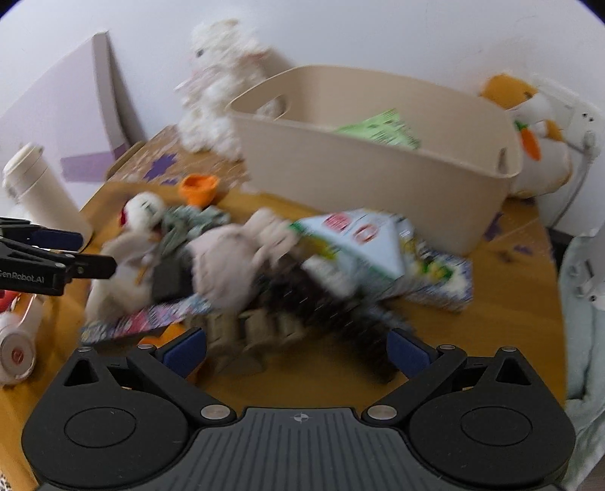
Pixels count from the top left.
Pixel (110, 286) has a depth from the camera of 22 cm.
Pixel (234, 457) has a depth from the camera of 4 cm.
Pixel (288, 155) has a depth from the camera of 25 cm.
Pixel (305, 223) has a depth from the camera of 23 cm.
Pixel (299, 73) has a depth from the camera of 34 cm.
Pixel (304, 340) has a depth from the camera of 23 cm.
